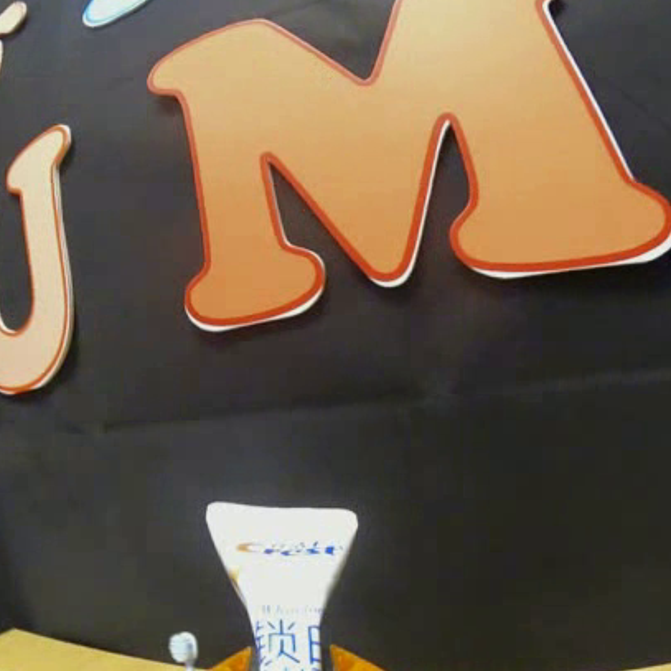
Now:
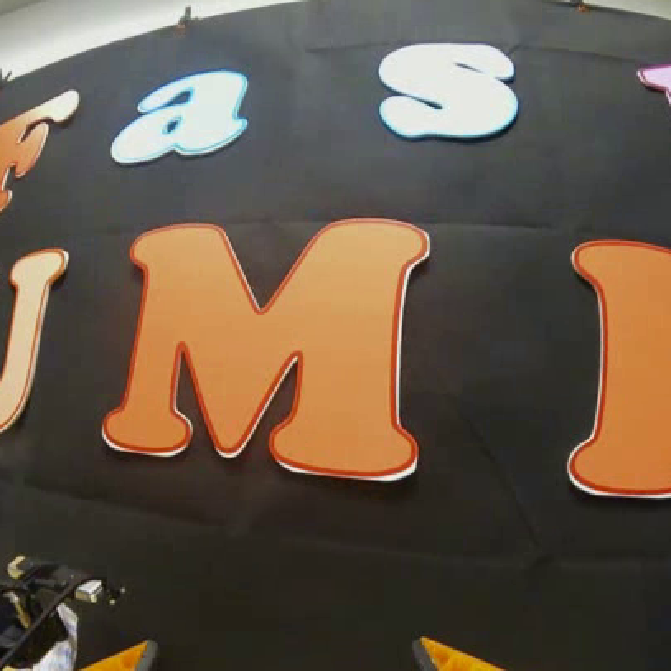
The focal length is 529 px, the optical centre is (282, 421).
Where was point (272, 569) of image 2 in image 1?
[518, 445]
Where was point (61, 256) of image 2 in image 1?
[60, 132]
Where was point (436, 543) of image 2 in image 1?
out of view
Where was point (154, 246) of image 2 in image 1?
[178, 66]
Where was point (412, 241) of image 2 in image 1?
out of view
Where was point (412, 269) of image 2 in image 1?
[548, 5]
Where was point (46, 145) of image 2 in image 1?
[5, 56]
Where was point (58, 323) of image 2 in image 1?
[81, 207]
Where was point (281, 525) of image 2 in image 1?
[499, 373]
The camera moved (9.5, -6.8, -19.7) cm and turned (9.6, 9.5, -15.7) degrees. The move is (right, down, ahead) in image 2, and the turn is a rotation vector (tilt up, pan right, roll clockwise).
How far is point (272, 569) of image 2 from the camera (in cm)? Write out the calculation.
In image 1: (518, 445)
Lens distortion: too large to triangulate
Depth by eye ≈ 53.7 cm
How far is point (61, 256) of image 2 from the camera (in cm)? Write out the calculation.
In image 1: (60, 132)
Lens distortion: too large to triangulate
Depth by eye ≈ 67.4 cm
